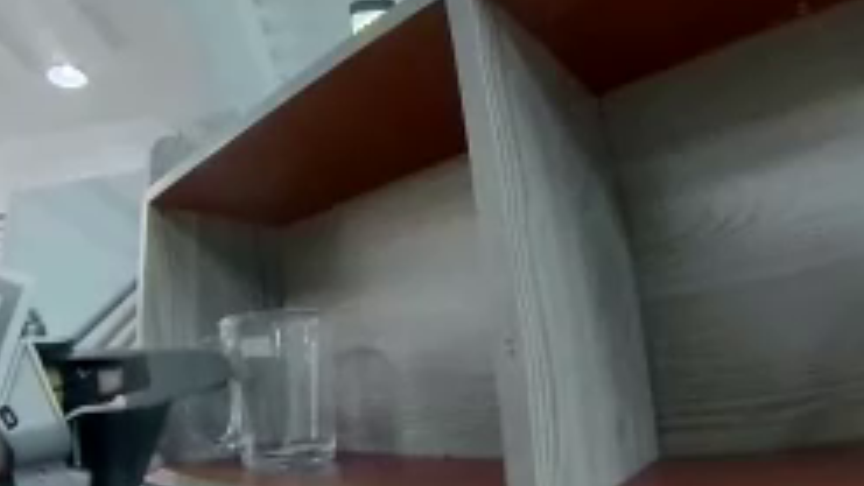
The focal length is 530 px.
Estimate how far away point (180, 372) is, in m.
0.295
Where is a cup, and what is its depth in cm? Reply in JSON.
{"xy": [267, 386], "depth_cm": 32.8}
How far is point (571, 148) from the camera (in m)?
0.237
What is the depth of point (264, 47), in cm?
257.0
